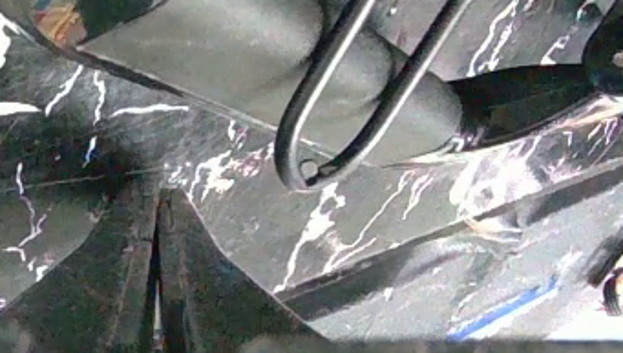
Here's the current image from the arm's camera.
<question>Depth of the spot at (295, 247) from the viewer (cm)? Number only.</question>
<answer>20.6</answer>
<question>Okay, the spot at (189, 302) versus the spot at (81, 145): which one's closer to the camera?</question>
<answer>spot at (189, 302)</answer>
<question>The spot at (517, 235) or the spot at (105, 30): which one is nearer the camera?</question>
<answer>spot at (105, 30)</answer>
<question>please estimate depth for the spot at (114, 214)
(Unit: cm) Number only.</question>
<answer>12.0</answer>
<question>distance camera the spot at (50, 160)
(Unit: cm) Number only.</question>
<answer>12.5</answer>
